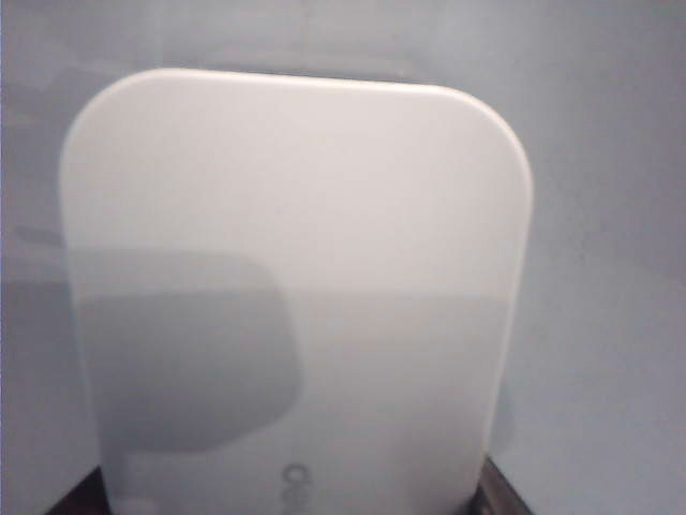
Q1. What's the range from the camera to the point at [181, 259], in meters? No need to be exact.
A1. Close to 0.07 m.

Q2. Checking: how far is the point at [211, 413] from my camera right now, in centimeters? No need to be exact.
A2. That's 7 cm.

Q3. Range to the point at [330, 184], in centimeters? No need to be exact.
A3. Depth: 6 cm.

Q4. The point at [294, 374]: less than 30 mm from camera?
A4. Nope.

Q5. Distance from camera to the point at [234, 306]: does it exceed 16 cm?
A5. Nope.

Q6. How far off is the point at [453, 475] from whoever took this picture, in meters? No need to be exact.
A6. 0.08 m from the camera.

